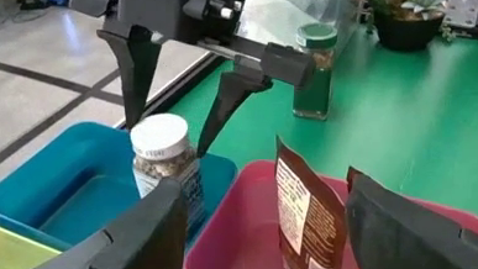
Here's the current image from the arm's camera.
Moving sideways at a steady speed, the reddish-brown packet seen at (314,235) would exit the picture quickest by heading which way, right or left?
right
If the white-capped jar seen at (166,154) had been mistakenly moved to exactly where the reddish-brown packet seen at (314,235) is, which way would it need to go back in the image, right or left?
left
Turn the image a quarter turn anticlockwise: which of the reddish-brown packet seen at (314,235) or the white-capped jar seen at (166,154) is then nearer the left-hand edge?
the white-capped jar
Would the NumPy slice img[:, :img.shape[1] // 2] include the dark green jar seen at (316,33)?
no
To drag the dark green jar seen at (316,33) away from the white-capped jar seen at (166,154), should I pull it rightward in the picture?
yes
